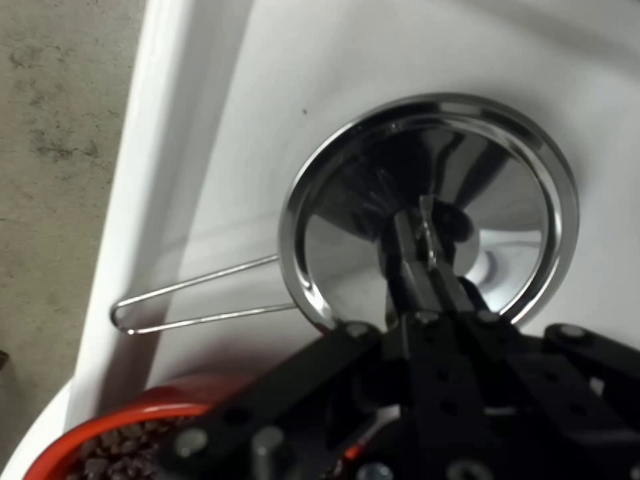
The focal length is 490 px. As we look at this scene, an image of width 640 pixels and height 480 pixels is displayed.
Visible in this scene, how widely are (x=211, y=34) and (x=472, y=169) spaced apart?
3.89 inches

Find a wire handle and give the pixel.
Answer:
[203,323]

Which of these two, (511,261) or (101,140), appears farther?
(101,140)

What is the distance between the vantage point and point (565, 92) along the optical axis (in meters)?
0.167

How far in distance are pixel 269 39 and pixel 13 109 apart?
993mm

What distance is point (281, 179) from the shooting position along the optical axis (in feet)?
0.613

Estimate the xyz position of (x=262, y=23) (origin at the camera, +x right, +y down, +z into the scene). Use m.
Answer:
(-0.019, -0.073, 0.164)

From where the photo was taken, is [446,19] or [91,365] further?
[91,365]

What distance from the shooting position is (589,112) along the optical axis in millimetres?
169

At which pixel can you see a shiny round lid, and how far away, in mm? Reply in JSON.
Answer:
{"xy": [341, 273], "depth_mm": 192}

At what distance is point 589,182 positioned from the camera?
180mm

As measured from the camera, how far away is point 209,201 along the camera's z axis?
0.631 feet

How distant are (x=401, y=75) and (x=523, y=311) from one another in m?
0.100

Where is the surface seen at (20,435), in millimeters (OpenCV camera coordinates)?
(-791, 516, 1320)

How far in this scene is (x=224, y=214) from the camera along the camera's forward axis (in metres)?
0.194

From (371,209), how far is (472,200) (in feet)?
0.121

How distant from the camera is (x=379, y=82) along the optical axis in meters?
0.169

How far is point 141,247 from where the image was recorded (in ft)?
0.580

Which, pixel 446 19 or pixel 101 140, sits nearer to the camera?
pixel 446 19
